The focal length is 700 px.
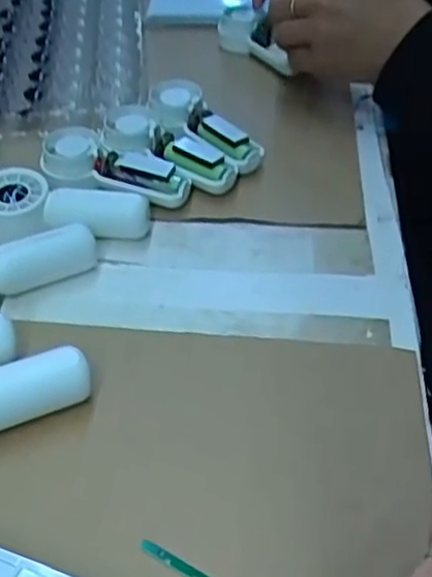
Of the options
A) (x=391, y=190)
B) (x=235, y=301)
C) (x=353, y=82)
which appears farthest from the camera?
(x=353, y=82)

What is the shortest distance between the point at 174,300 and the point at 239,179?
0.132 m

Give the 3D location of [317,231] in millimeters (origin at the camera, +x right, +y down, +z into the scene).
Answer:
(68, -38, 473)

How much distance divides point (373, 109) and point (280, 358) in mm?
271

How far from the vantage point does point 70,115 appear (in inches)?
21.90

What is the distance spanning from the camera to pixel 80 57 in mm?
637

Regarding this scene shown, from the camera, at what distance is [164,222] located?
480mm

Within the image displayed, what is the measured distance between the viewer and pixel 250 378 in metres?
0.383

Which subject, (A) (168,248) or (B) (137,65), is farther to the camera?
(B) (137,65)

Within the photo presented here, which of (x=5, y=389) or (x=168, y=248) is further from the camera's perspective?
(x=168, y=248)

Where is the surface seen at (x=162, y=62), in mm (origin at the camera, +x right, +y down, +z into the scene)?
(-49, -205, 645)

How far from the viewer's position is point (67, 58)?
635 millimetres

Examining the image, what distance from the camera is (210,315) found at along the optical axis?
1.355 feet

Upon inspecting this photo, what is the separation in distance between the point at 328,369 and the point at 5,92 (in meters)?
0.377

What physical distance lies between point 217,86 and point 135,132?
0.177 m

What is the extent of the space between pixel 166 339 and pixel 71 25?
42.1 cm

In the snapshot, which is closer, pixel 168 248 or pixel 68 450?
pixel 68 450

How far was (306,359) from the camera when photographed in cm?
39.1

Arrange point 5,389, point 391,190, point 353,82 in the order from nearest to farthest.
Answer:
point 5,389 < point 391,190 < point 353,82

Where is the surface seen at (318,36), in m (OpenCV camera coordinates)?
(0.076, -0.186, 0.533)

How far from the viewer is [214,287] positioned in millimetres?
429

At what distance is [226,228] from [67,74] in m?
0.242

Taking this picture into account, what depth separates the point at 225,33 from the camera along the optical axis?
654 millimetres
